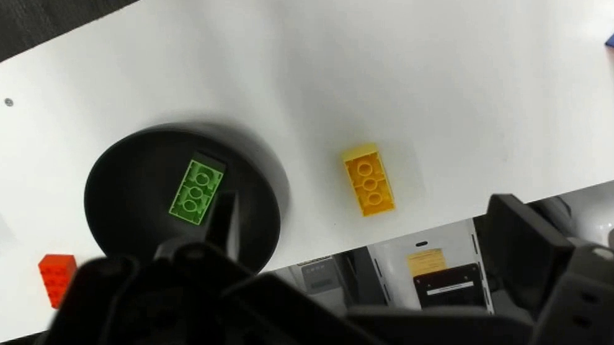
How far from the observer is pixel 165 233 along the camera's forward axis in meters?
0.45

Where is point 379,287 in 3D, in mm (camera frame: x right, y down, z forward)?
(169, 270, 1073)

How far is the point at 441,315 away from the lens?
97mm

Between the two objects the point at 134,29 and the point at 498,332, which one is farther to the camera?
the point at 134,29

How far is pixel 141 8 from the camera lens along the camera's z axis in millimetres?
373

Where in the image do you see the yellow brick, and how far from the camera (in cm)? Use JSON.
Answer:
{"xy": [369, 184], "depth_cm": 42.9}

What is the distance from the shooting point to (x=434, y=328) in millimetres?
92

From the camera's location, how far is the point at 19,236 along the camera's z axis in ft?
1.56

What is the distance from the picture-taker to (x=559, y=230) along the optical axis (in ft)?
3.17

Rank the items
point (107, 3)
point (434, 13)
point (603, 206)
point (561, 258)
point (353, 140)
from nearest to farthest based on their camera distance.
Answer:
point (561, 258) → point (434, 13) → point (353, 140) → point (603, 206) → point (107, 3)

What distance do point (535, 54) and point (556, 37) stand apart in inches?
0.71

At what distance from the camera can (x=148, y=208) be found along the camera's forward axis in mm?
441

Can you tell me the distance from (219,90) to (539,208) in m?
0.88

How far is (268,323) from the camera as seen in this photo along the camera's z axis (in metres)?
0.08

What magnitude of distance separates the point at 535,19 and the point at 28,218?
510mm

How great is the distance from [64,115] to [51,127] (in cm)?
1.9

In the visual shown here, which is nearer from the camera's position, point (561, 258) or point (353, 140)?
point (561, 258)

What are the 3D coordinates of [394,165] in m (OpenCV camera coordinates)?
(0.080, -0.006, 0.427)

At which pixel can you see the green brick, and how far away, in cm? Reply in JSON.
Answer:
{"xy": [197, 189], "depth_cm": 42.8}
